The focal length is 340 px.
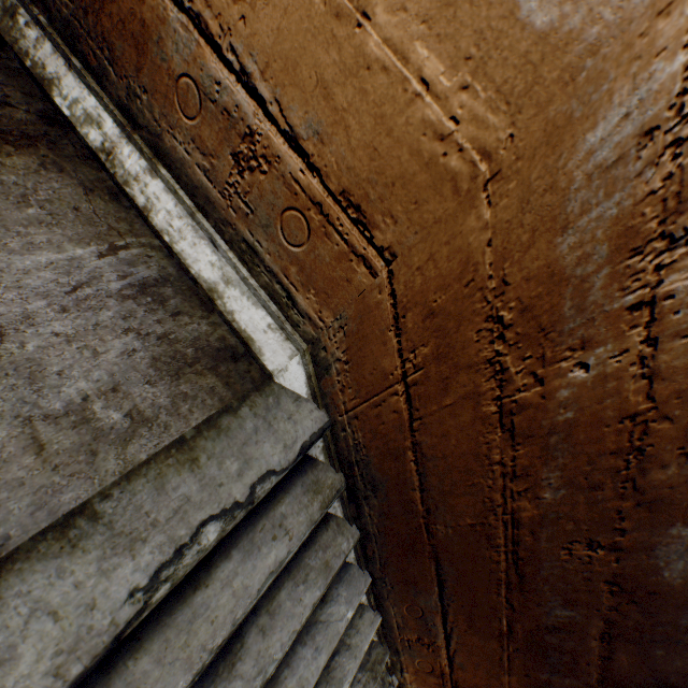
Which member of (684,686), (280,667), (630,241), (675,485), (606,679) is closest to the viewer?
(630,241)

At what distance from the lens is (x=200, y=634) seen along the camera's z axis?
0.94 meters

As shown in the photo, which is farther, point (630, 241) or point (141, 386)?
point (141, 386)

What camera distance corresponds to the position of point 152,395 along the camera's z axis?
3.32ft

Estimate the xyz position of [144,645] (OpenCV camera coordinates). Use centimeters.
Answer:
(-50, 76, 87)

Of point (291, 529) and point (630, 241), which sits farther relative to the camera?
point (291, 529)

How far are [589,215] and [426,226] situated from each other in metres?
0.31

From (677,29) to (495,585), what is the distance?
1.44 metres

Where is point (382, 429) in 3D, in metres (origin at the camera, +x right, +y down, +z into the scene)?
(0.13, 0.29, 1.17)

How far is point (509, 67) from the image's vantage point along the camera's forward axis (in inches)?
23.5

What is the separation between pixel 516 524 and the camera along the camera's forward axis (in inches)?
39.8

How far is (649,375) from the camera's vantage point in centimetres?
67

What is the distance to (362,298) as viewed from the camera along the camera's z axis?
980mm

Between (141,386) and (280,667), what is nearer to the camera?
(141,386)

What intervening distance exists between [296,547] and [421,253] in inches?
41.8

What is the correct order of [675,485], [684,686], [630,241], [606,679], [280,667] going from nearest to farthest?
[630,241], [675,485], [684,686], [606,679], [280,667]

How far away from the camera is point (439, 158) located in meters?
0.72

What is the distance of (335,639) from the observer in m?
1.44

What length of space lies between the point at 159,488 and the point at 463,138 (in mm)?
1082

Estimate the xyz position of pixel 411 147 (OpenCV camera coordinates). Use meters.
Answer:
(0.14, -0.42, 0.74)

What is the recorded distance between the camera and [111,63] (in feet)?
3.80

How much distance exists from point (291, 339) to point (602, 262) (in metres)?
0.88

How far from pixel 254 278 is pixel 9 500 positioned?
33.2 inches
